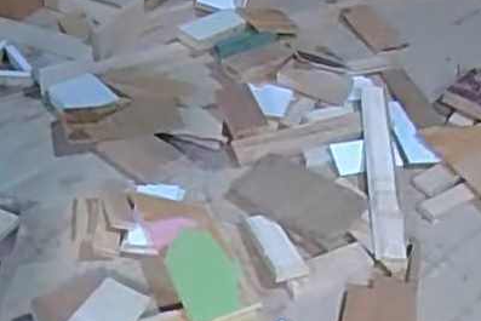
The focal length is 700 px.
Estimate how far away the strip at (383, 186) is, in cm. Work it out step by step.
Endpoints: (371, 85), (391, 266)
Physical size ≈ 21.0 cm
Size in pixels = √((391 − 371)² + (266 − 85)²) = 182 px
Distance from the camera = focal length × physical size / size in pixels = 700 × 21.0 / 182 = 80.8 cm
